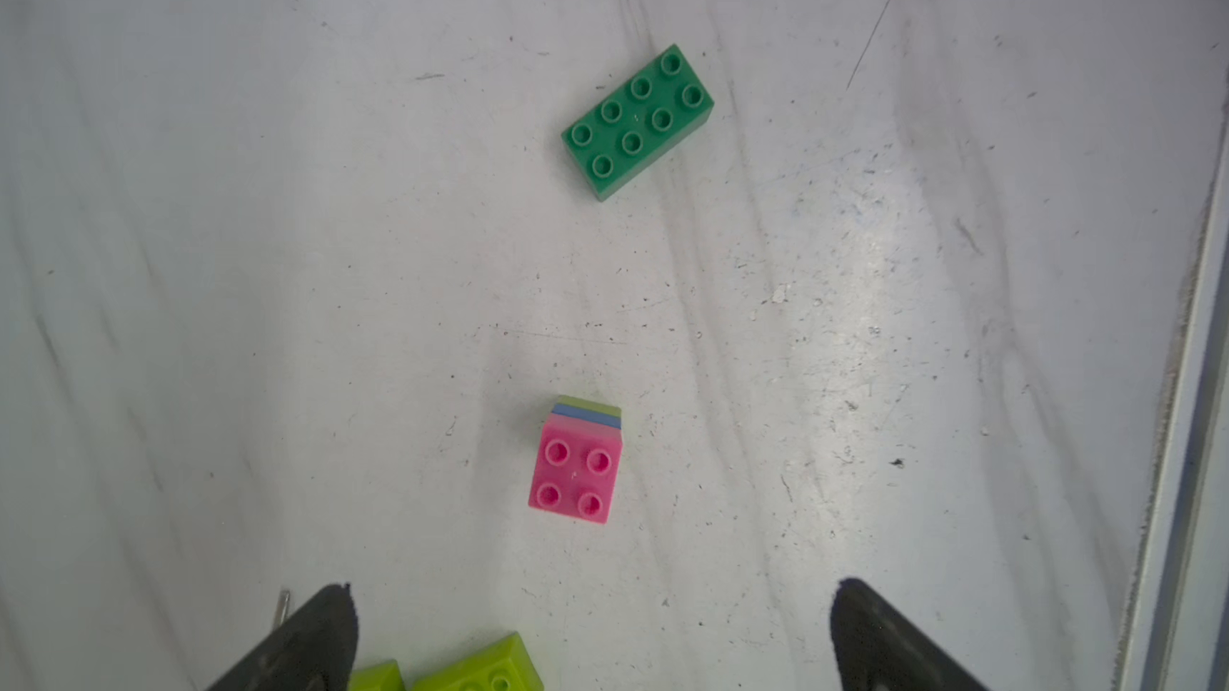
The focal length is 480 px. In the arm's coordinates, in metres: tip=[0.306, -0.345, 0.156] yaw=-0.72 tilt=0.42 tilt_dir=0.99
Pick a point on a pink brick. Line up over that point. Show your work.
Pink brick: at (579, 447)
Going straight down, the gripper lands at: (596, 462)
Offset right in the image ≈ -0.006 m
Offset up in the image ≈ 0.005 m
Image right, in the arm's axes = (cos(yaw), sin(yaw)) = (cos(-0.72), sin(-0.72)) = (0.752, -0.659)
Image up, in the arm's axes = (-sin(yaw), cos(yaw)) = (0.659, 0.752)
Move = offset right × image right + offset up × image up = -0.006 × (0.752, -0.659) + 0.005 × (0.659, 0.752) = (-0.001, 0.008) m
Goal = tip + move = (0.306, -0.345) + (-0.001, 0.008) = (0.305, -0.337) m
Distance to move = √((-0.001)² + 0.008²) = 0.008 m
Lined up to begin with (within 0.02 m)? 0.008 < 0.02, so yes
